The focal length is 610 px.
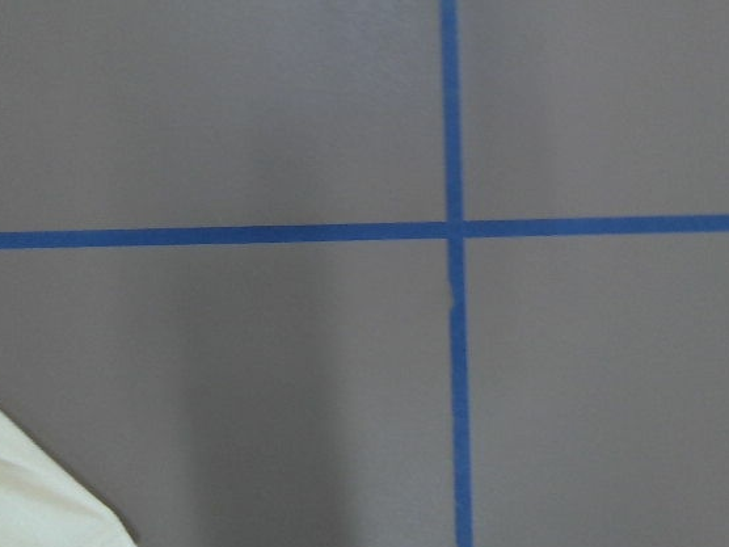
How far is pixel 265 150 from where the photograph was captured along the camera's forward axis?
35.2 centimetres

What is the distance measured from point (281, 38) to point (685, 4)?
23.3 cm

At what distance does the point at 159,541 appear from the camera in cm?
35.7

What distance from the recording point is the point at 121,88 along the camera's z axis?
1.169 ft

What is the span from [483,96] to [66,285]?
26.6 cm

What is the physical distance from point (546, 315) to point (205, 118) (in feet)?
0.75

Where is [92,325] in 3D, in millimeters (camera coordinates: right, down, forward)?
(-158, 31, 358)

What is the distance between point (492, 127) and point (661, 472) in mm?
221

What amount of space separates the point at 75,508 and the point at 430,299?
0.24 meters

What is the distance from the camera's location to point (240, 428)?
0.35m

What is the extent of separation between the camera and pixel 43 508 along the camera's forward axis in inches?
14.02

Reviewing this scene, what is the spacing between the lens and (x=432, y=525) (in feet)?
1.15

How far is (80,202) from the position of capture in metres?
0.36

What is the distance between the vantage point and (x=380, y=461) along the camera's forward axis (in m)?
0.35

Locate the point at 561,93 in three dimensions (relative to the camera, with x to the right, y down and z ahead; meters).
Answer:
(0.113, -0.103, 0.345)

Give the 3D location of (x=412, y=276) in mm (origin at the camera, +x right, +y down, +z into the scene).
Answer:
(28, 2, 349)

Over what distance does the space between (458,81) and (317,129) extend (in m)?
0.09

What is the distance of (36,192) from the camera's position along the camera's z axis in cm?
35.9
